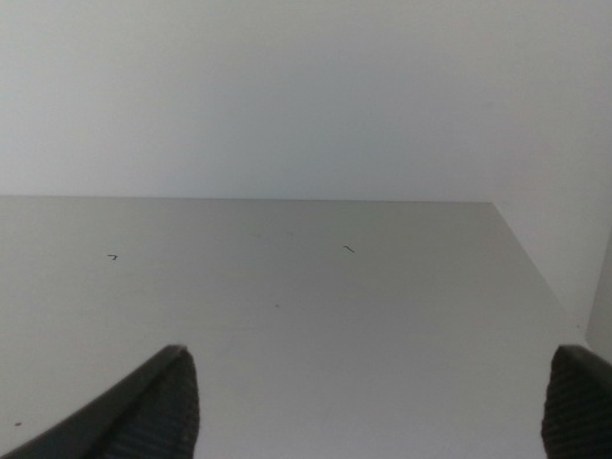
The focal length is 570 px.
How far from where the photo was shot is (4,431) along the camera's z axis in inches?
13.58

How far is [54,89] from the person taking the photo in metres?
0.610

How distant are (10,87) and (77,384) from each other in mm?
368

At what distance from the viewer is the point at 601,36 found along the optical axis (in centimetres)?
57.3

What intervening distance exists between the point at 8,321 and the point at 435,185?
438 millimetres

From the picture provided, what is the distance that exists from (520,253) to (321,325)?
0.229 metres

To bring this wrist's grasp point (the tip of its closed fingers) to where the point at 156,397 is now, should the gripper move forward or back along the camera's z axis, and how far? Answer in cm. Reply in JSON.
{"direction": "back", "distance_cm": 2.0}

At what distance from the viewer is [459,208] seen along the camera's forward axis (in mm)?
649

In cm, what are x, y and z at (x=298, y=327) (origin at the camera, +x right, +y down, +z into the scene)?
(-0.5, 7.4, 43.9)

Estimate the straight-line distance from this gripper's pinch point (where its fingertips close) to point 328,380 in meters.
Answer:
0.273

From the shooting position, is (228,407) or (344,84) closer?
(228,407)

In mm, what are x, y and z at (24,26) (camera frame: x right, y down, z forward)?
(-274, -199, 582)

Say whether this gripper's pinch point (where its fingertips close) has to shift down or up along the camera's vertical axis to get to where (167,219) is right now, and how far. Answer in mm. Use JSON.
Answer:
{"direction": "up", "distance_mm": 43}

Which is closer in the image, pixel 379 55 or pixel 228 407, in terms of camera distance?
pixel 228 407

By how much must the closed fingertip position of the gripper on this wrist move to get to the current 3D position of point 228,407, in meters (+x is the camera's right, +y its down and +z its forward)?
(-0.061, 0.078, 0.242)

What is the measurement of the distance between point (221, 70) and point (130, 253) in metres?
0.206

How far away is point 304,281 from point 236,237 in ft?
0.353

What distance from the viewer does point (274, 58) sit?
59.0 centimetres

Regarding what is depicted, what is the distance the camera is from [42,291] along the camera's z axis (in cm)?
48.6

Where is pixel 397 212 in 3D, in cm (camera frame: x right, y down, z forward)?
(10.1, -1.9, 63.6)

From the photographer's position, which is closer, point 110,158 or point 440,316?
point 440,316

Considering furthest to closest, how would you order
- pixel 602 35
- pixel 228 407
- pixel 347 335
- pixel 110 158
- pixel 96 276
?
pixel 110 158 > pixel 602 35 > pixel 96 276 > pixel 347 335 > pixel 228 407

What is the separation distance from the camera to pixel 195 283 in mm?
496

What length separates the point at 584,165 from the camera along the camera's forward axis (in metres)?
0.633

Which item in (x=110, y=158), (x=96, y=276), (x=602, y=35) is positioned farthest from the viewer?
(x=110, y=158)

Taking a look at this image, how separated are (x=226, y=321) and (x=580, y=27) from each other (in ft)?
1.483

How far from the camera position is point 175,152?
63.8 cm
